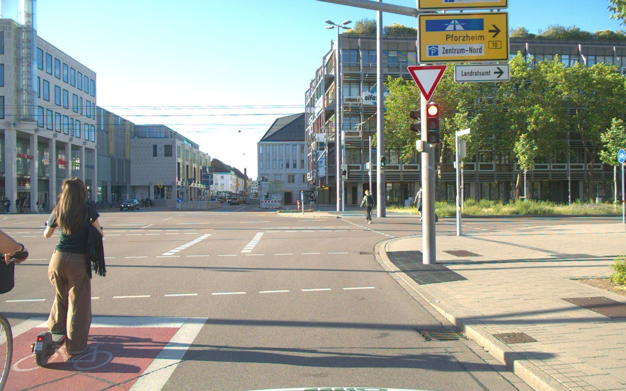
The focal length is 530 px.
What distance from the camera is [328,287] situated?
28.3 ft

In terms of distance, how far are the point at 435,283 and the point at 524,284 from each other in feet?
4.50

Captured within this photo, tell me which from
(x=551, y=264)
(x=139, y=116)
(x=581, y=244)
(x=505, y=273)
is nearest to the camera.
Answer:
(x=505, y=273)

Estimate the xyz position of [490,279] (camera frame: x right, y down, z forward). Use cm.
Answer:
(290, 141, 887)

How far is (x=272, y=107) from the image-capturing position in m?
34.1

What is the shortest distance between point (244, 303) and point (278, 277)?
210 centimetres

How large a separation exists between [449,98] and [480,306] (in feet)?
184

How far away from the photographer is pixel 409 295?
7.86 meters

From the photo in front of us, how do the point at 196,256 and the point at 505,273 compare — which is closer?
the point at 505,273

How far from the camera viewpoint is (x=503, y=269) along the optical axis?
9.95 meters

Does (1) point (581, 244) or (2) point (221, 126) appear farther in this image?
(2) point (221, 126)

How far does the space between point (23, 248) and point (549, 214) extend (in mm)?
30780

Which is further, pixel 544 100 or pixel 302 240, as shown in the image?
pixel 544 100

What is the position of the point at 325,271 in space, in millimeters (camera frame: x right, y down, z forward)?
(152, 1468, 10277)

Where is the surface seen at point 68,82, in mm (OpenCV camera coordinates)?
(-35836, -15094, 75677)

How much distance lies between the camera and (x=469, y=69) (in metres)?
11.1

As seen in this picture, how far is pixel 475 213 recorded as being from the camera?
29990 mm

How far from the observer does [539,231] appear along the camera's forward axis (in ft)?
64.9

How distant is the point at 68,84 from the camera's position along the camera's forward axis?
75717mm

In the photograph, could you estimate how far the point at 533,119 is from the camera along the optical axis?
54.2 m

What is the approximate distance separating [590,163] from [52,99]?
6935cm

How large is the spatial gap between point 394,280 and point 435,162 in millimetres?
55263

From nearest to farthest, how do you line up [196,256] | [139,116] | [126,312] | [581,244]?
[126,312], [196,256], [581,244], [139,116]
